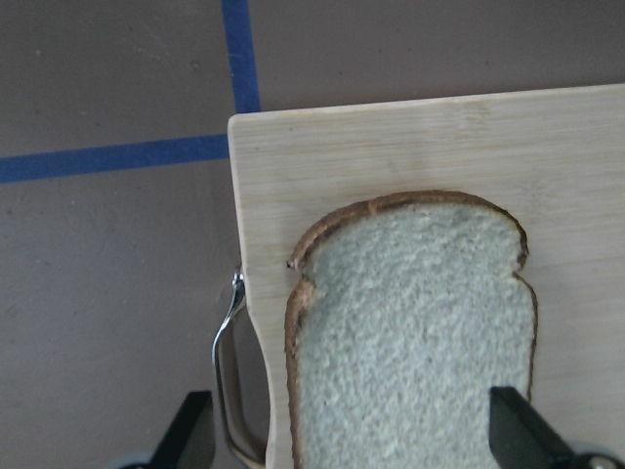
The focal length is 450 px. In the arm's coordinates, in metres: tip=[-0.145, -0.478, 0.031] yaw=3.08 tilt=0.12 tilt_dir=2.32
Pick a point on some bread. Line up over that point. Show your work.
Bread: pixel (411, 308)
Going straight down, the gripper lands at: (338, 365)
Error right in the picture ≈ 0.029 m
Error up in the picture ≈ 0.023 m
Picture right, in the arm's axes = (cos(yaw), sin(yaw)) = (cos(3.08), sin(3.08)) = (-0.998, 0.062)
Picture up, in the arm's axes = (-sin(yaw), cos(yaw)) = (-0.062, -0.998)
Move = error right · picture right + error up · picture up = 0.029 · (-0.998, 0.062) + 0.023 · (-0.062, -0.998) = (-0.030, -0.021) m
Target = tip + move = (-0.145, -0.478) + (-0.030, -0.021) = (-0.175, -0.499) m
Distance to move = √((-0.030)² + (-0.021)²) = 0.037 m
Lined up already (within 0.02 m)? 0.037 ≥ 0.02, so no
